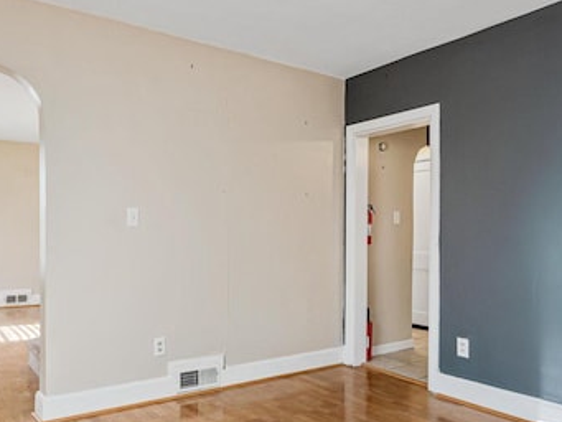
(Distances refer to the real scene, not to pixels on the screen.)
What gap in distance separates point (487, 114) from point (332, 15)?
123 cm

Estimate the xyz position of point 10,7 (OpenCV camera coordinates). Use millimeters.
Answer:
(-1595, -1194, 2856)

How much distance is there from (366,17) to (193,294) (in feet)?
7.31

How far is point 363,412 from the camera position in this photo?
10.5 ft

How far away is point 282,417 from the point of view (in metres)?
3.09

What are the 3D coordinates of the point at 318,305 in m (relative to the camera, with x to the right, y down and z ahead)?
(0.32, 0.83, 4.27)

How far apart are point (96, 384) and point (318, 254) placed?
2089 mm

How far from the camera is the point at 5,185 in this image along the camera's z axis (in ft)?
24.0

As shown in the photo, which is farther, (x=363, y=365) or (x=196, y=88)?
(x=363, y=365)

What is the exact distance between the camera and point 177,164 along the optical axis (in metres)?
3.51

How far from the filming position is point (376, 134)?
4.41m

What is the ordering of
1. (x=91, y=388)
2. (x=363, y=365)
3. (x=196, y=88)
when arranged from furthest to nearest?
1. (x=363, y=365)
2. (x=196, y=88)
3. (x=91, y=388)

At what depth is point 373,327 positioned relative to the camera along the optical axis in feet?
15.1

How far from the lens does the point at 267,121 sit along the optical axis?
159 inches

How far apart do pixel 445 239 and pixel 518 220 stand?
54 cm

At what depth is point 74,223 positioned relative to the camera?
9.95 feet

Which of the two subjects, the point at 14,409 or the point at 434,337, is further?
the point at 434,337

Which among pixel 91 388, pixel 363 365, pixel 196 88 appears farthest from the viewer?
pixel 363 365

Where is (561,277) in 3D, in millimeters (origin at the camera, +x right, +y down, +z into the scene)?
(1654, 402, 3007)

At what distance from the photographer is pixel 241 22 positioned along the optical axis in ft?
10.9

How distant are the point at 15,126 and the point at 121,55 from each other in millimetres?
3864

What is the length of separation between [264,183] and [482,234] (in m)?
1.65

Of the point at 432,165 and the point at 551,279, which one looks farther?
the point at 432,165
